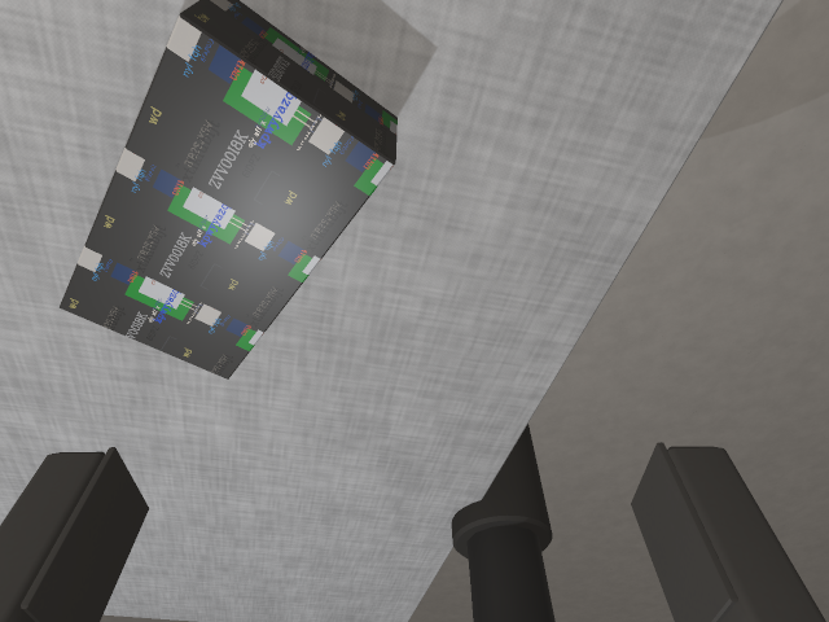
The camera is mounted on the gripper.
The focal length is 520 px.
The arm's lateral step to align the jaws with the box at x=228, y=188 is 2.6 inches to the left.
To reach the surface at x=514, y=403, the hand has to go right.
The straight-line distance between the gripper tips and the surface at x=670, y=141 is 8.6 inches.
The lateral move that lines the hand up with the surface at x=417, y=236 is 0.3 inches to the right.
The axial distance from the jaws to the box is 5.0 inches.
